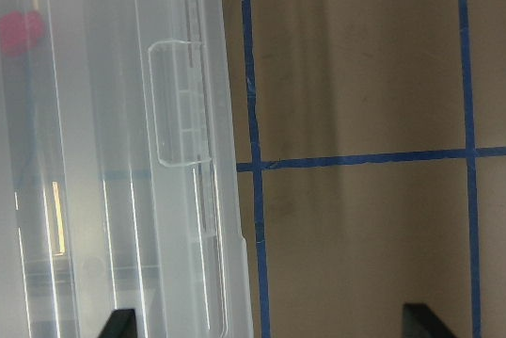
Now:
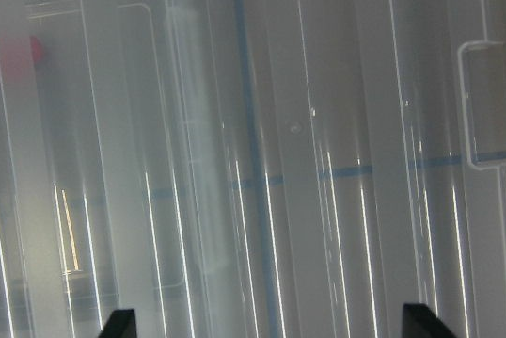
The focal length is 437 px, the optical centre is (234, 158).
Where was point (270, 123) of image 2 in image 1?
[272, 108]
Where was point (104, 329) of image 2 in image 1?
on the gripper
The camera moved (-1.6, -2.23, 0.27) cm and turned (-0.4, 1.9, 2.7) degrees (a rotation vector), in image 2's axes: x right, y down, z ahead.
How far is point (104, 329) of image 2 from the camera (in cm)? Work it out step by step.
Same point in image 1: it moves with the camera, so can't triangulate
Estimated depth ≈ 13.0 cm
